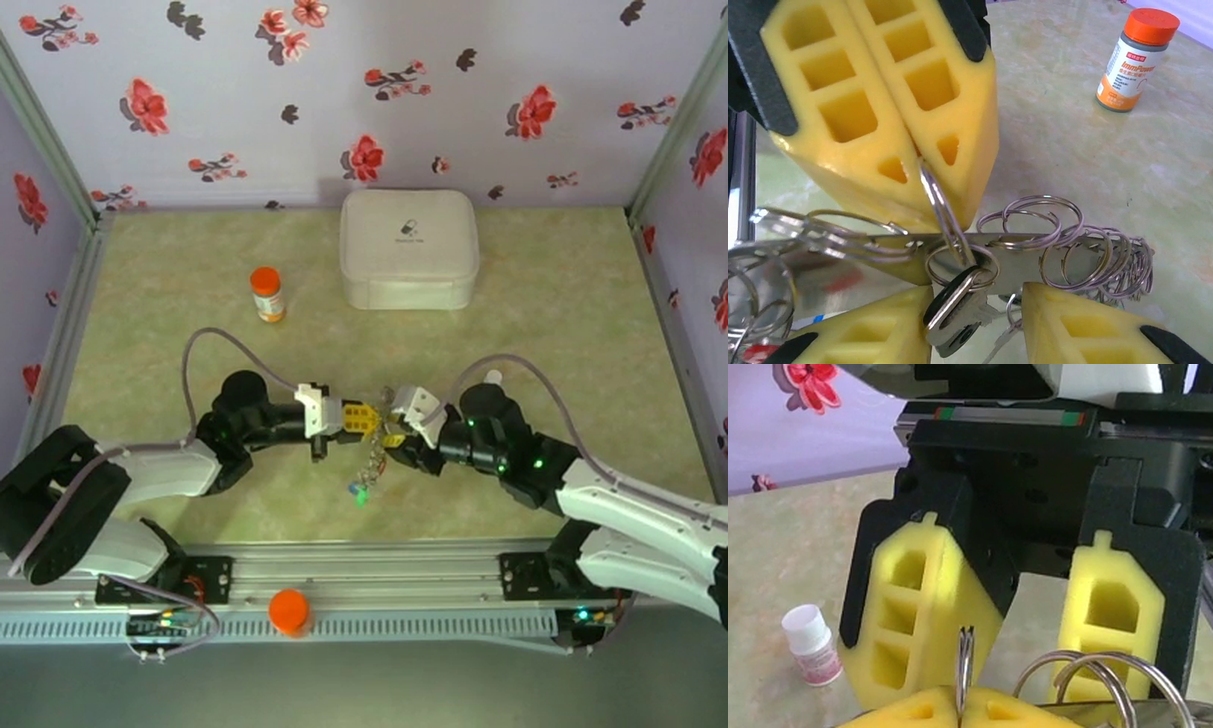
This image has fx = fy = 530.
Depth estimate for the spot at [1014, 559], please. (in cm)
approx. 17.4 cm
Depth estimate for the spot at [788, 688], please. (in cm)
approx. 36.4 cm
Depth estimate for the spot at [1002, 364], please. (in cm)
approx. 10.1 cm
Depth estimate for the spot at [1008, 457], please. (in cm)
approx. 13.1 cm
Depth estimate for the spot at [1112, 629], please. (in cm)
approx. 12.0 cm
